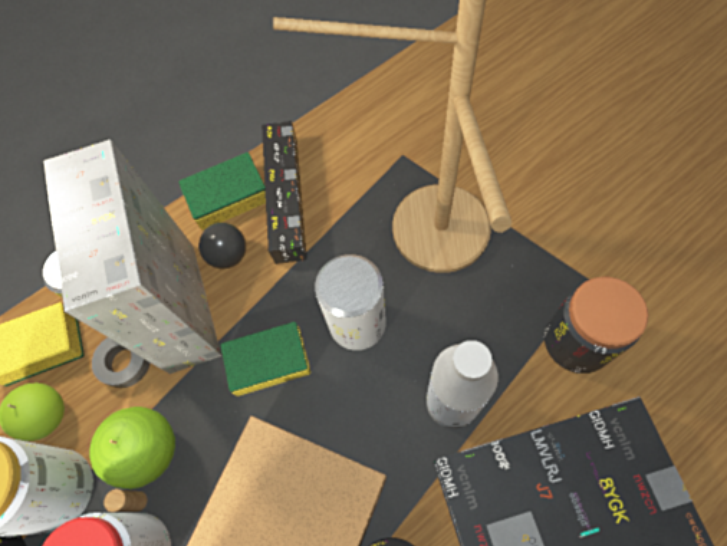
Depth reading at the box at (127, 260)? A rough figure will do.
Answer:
17 in.
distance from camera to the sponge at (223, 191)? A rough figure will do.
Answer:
27 in.
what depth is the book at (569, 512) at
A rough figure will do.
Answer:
20 in.
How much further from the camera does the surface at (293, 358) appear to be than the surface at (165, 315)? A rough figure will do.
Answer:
4 in.
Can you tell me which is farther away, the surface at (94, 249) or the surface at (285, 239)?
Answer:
The surface at (285, 239).
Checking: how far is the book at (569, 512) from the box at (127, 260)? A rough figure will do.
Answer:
18 in.
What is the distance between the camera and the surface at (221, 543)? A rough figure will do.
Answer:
20 in.
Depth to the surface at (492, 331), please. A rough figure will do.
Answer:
24 in.
